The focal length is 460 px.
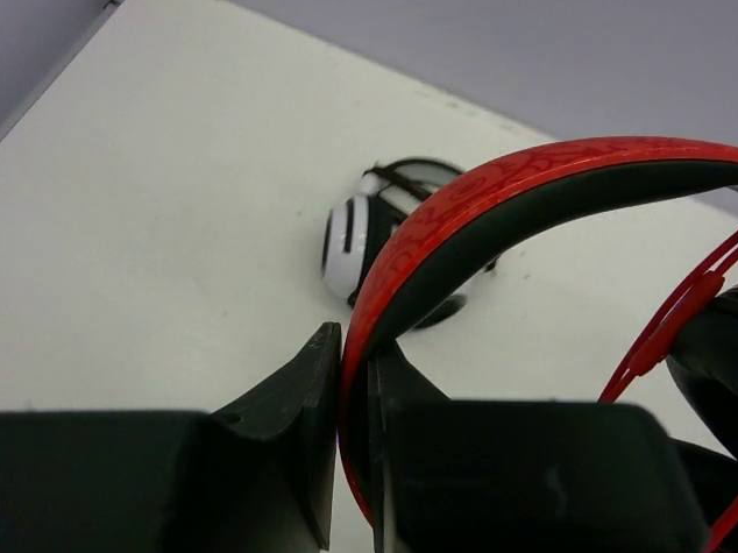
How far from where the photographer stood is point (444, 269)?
0.10 m

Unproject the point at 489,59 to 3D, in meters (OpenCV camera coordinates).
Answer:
(0.139, -0.250, 0.524)

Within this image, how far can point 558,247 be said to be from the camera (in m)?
0.53

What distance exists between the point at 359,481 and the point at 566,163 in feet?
0.31

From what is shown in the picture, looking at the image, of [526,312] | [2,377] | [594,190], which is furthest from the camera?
[526,312]

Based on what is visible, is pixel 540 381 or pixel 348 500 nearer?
pixel 348 500

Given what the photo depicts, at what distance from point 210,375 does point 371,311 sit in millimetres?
348

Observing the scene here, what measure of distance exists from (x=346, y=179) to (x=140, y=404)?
0.30 m

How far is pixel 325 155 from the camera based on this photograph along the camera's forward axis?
519 mm

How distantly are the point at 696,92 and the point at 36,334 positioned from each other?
0.69 meters

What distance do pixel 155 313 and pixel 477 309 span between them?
0.32 meters

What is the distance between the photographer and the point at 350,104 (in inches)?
21.71

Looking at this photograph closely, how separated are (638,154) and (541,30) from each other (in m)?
0.46

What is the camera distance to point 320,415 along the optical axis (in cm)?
9.1

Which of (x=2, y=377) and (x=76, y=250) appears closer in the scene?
(x=2, y=377)

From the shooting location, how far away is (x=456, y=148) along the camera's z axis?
1.816 ft

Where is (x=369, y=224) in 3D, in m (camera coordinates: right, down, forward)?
(0.000, -0.044, 0.387)

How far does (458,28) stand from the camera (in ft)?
1.66

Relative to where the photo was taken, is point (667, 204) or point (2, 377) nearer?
point (2, 377)

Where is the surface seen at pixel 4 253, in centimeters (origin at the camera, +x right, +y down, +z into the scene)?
(-34.1, -2.2, 42.2)

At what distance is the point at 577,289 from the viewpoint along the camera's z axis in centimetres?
51.0

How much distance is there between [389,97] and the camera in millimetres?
565

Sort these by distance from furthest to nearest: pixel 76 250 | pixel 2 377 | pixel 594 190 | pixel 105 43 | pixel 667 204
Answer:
1. pixel 667 204
2. pixel 105 43
3. pixel 76 250
4. pixel 2 377
5. pixel 594 190
